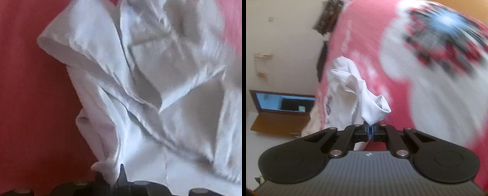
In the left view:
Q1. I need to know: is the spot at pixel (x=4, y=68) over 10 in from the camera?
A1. Nope

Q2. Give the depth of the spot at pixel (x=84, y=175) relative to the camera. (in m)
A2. 0.171 m.

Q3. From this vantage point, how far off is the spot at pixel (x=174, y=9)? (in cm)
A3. Its depth is about 26.8 cm.

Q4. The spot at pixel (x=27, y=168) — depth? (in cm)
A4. That's 15.0 cm.

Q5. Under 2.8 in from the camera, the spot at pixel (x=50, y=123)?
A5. Nope

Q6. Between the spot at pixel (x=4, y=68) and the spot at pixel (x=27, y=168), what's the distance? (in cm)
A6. Estimated: 6.3 cm.

